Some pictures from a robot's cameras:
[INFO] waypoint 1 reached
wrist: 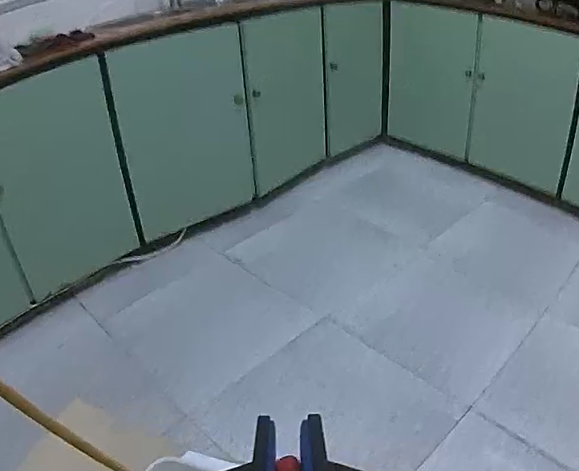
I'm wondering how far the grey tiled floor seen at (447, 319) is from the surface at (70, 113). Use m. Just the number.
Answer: 1.26
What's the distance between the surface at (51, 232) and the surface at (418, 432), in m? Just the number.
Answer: 1.19
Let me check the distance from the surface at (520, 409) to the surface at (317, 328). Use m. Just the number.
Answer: 0.60
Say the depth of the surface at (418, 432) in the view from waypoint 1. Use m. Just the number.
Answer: 1.06
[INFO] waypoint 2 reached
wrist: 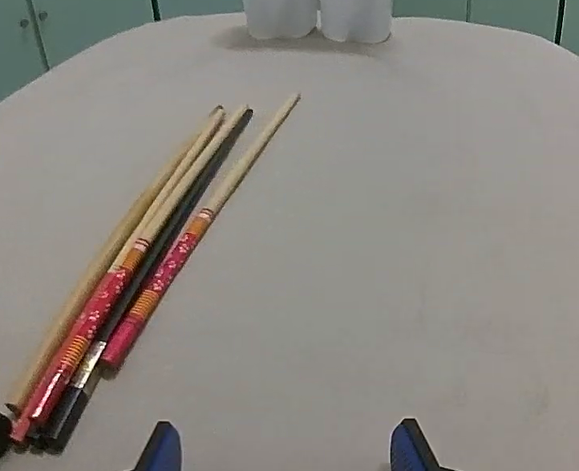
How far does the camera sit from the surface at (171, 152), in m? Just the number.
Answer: 0.28
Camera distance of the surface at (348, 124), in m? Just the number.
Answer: 0.29
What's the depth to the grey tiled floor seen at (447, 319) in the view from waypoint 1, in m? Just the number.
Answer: 1.37
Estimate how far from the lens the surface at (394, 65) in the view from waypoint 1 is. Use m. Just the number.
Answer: 2.23
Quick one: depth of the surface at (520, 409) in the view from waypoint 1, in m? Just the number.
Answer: 1.08
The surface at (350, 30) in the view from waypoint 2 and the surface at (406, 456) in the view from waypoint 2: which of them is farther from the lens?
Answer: surface at (350, 30) in the view from waypoint 2
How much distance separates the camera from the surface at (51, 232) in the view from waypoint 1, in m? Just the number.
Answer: 1.40
